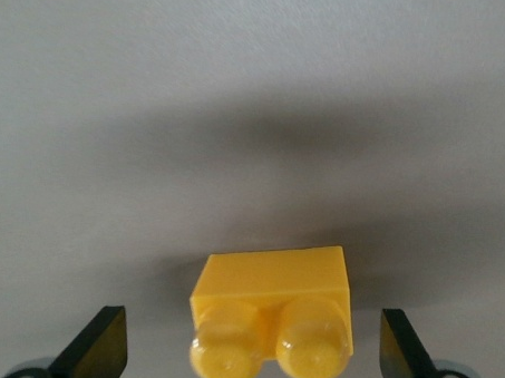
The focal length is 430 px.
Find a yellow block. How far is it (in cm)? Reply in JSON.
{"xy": [264, 306], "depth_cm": 16.8}
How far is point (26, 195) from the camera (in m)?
0.201
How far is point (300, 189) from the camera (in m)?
0.196
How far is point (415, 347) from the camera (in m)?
0.121
